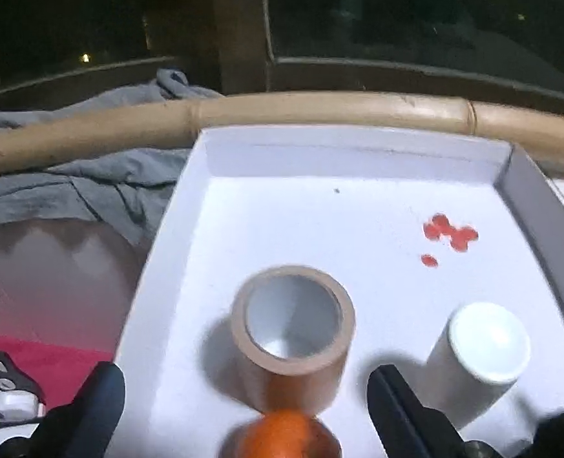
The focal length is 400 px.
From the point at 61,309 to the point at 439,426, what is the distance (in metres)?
0.430

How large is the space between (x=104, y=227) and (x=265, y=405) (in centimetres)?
23.3

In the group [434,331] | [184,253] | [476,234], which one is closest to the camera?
[434,331]

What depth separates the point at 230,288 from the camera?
0.735 ft

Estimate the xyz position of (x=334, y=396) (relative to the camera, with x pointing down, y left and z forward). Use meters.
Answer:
(0.075, -0.025, 0.167)

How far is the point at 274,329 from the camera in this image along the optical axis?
0.178 meters

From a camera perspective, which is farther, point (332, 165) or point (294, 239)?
point (332, 165)

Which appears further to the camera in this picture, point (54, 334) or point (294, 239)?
point (54, 334)

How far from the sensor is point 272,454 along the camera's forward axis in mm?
124

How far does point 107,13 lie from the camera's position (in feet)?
1.129

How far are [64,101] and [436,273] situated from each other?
41.4 centimetres

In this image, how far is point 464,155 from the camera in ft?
0.951

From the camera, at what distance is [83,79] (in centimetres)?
38.0

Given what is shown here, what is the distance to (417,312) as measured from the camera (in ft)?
0.688

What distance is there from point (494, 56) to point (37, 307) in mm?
570

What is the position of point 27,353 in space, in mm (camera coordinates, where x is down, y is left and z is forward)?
(160, 340, 436)

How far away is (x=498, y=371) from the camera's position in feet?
0.385

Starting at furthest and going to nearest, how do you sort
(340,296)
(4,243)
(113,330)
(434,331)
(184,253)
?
(113,330), (4,243), (184,253), (434,331), (340,296)

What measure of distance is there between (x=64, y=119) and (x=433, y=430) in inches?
13.74

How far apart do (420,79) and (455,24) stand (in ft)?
0.225

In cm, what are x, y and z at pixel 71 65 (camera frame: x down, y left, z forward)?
(-19.2, 23.0, 37.8)

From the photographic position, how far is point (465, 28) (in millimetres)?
317

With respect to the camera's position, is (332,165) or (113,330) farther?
(113,330)
